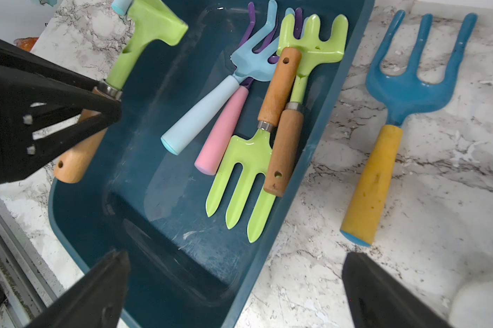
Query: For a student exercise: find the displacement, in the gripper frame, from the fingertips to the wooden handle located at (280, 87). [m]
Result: right by 0.049, up by 0.022, forward by 0.168
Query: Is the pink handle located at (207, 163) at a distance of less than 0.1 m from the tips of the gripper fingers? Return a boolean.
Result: false
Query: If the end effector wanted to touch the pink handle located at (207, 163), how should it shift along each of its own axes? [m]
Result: left by 0.024, down by 0.048, forward by 0.146
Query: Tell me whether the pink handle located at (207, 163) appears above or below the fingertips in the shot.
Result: above
